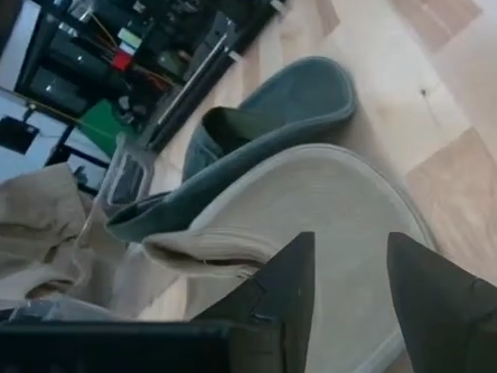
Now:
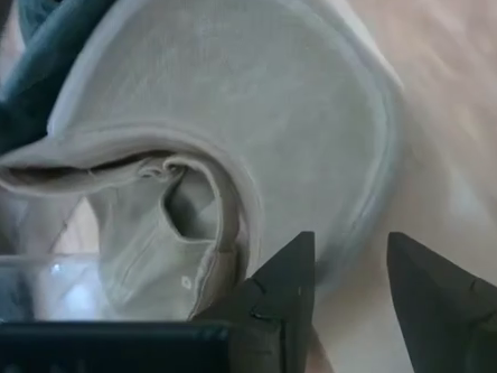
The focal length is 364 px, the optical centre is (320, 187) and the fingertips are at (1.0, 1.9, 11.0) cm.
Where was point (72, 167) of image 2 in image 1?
[191, 256]
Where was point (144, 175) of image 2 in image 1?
[239, 275]
